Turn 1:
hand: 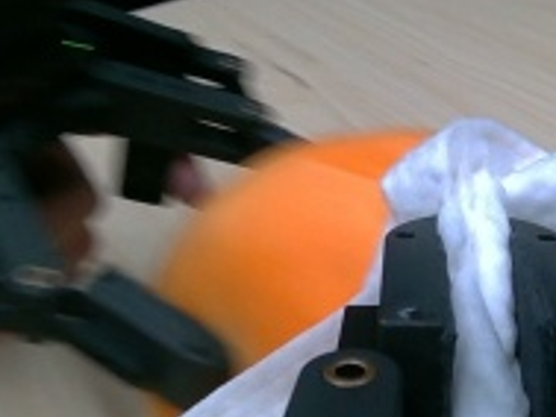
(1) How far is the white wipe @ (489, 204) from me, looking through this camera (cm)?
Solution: 10.0 cm
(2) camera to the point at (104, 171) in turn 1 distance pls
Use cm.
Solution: 40.3 cm
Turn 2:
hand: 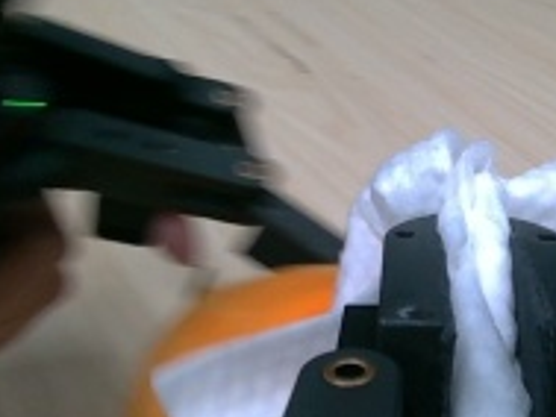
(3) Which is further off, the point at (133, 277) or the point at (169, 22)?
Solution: the point at (169, 22)
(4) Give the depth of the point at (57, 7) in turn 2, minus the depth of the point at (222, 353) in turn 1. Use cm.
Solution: 35.6 cm
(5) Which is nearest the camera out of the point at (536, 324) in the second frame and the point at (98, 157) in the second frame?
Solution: the point at (536, 324) in the second frame
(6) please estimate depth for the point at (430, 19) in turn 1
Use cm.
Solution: 50.2 cm
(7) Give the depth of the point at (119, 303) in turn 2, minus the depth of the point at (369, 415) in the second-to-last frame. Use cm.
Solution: 21.8 cm
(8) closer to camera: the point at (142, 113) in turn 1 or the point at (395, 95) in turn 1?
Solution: the point at (142, 113) in turn 1
